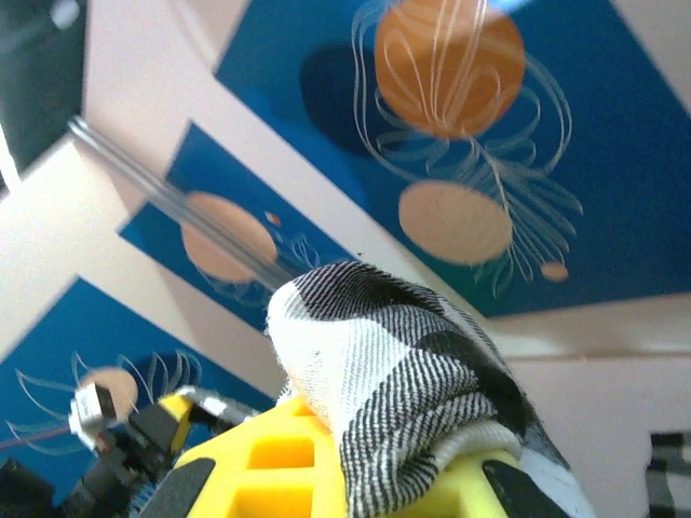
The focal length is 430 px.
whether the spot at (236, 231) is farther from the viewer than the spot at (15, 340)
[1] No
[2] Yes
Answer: [2] Yes
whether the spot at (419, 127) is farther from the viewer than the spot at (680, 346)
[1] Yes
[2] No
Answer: [2] No
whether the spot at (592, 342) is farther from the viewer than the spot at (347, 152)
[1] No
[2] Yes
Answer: [2] Yes
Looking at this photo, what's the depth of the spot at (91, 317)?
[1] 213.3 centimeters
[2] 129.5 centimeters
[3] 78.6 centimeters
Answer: [3] 78.6 centimeters
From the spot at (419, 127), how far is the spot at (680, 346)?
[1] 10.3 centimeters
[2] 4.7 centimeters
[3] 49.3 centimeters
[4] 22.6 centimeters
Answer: [3] 49.3 centimeters
